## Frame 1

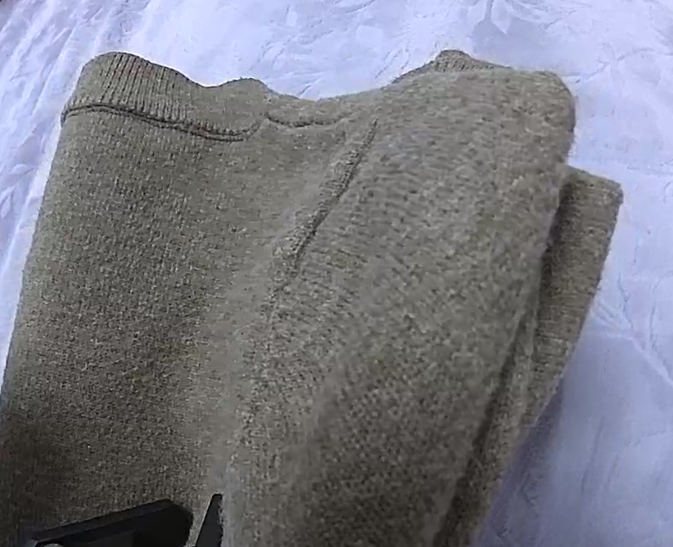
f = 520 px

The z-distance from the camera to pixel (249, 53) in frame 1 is 34.1 cm.
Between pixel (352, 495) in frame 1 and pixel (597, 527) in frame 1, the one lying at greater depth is pixel (597, 527) in frame 1.
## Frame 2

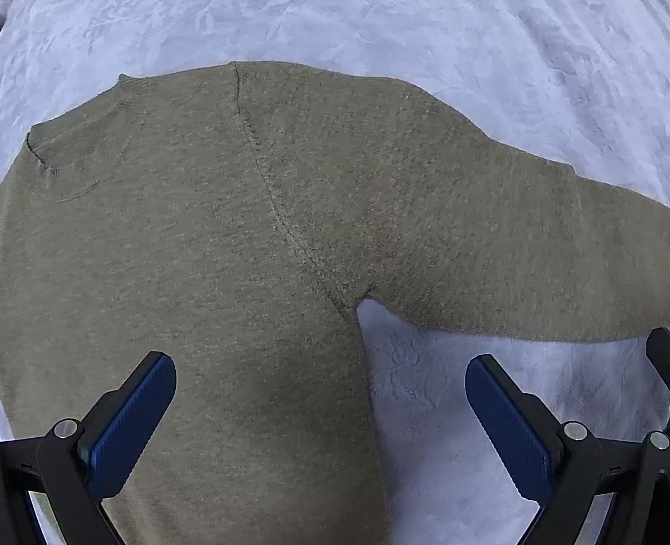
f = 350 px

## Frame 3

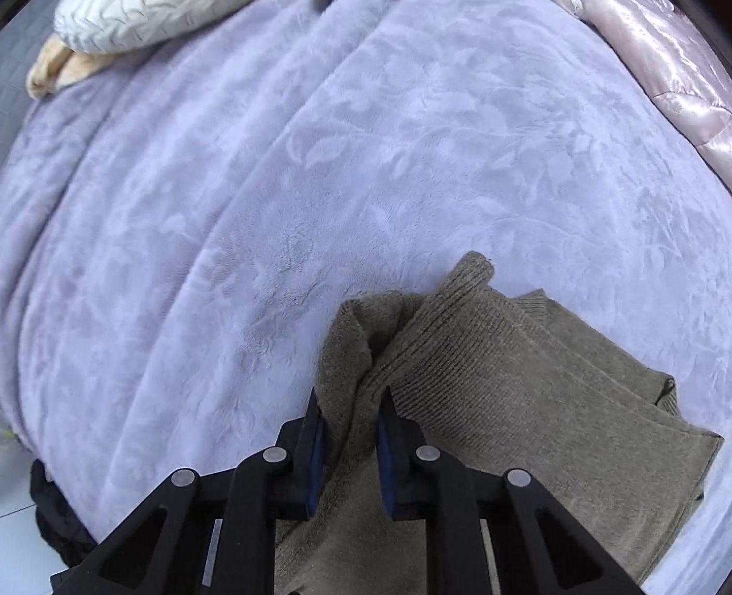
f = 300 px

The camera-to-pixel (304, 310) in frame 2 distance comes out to 22.1 cm.
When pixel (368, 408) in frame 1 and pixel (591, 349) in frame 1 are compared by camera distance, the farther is pixel (591, 349) in frame 1.
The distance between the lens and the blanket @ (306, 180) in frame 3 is 18.1 cm.
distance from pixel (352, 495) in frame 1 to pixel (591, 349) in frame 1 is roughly 16.8 cm
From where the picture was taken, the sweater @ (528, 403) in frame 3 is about 14.9 cm away.
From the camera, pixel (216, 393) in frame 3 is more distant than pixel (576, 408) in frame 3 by 3.6 cm.
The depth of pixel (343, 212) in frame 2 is 21.5 cm.
